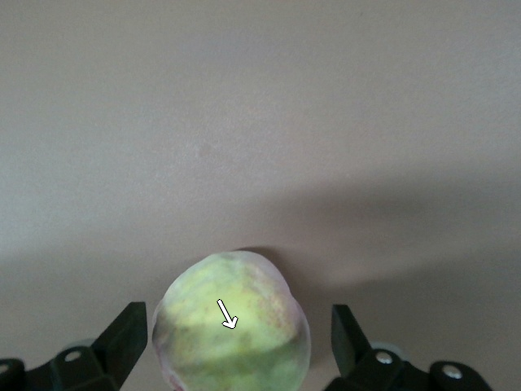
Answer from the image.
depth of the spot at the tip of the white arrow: 13.1 centimetres
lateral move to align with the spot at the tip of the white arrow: 0.2 centimetres left
